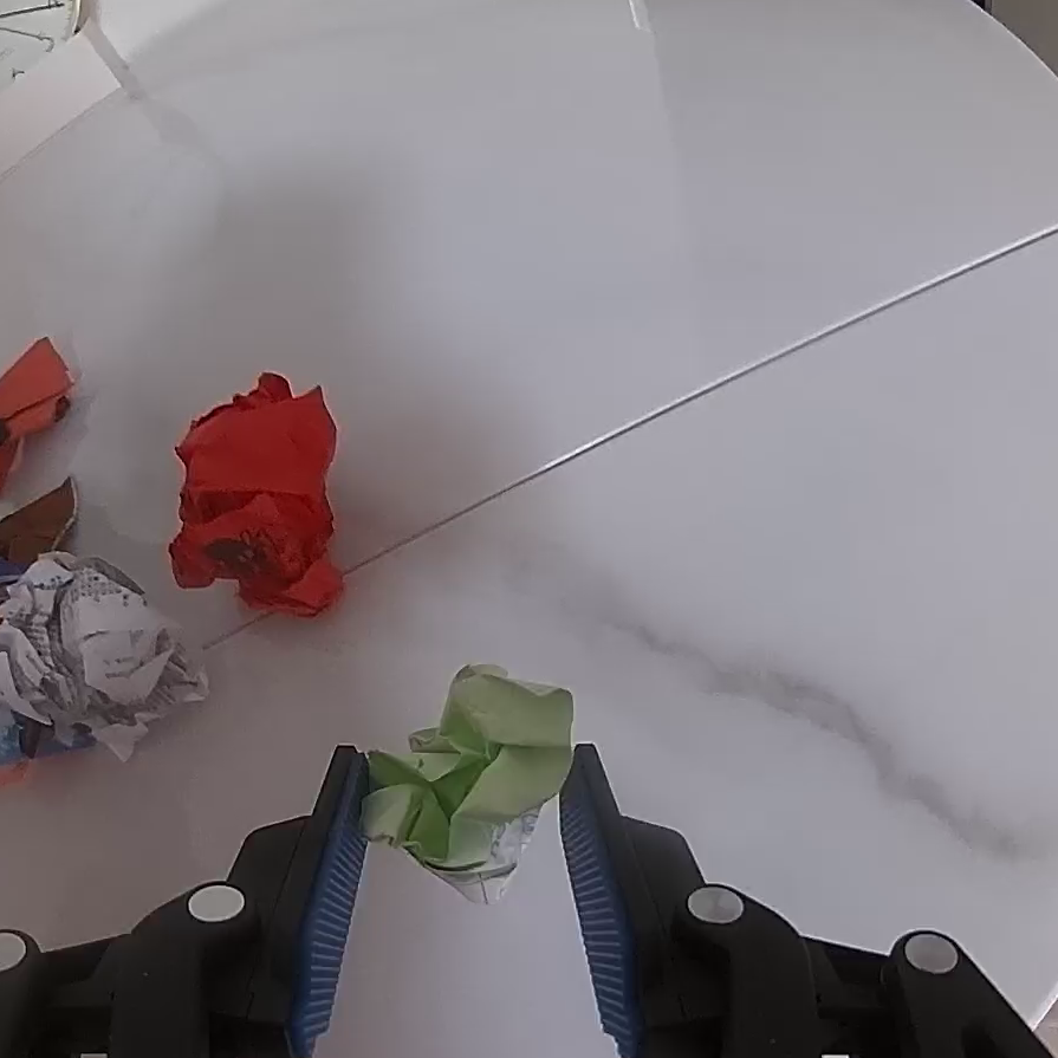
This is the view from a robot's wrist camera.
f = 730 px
**Suppose the robot spins its wrist half a turn around the camera's viewing axis. Would the crumpled green paper ball then appear right or left of the printed paper wad?**
left

**If a scanner swept across the photo starting from its right edge, which would it reach first, the crumpled green paper ball or the printed paper wad?**
the crumpled green paper ball

**Moving the crumpled red bag at (x=260, y=494) away from the photo's centre by pushing: which side is the pusher on, right or left?**
right

**Want the crumpled red bag at (x=260, y=494) farther from the image centre? Push it from which side, right or left?**
right

